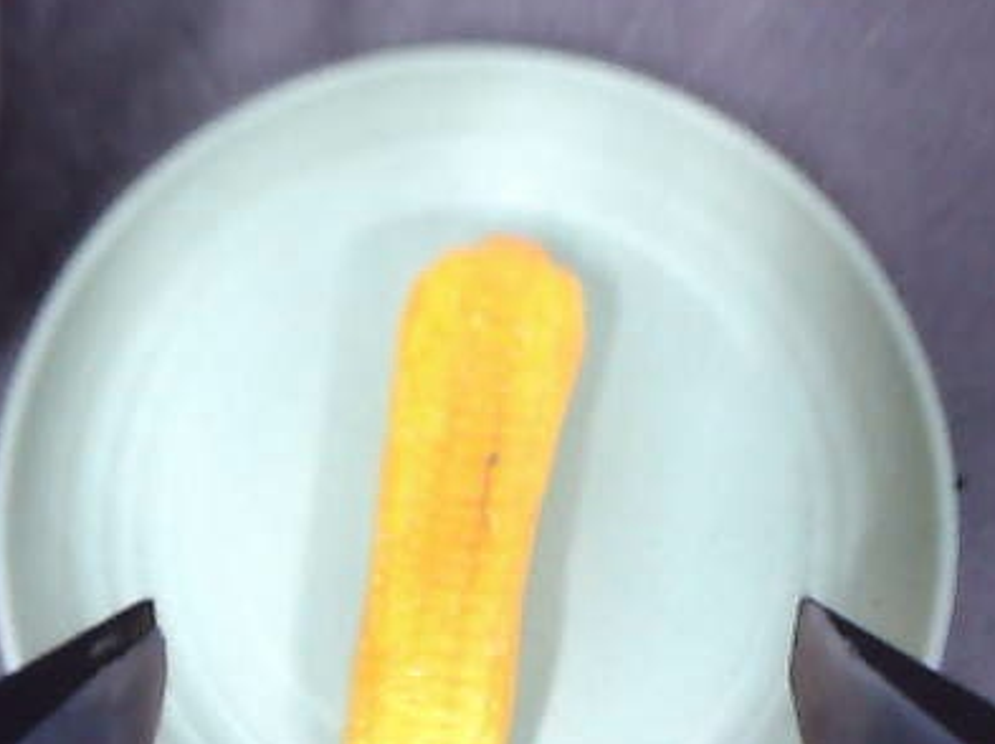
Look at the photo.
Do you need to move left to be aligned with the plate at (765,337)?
No.
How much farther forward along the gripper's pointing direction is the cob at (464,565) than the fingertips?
8 centimetres.
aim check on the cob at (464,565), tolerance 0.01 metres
No.
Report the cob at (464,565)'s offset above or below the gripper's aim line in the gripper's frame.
Down: 4 centimetres.
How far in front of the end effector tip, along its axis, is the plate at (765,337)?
13 centimetres.
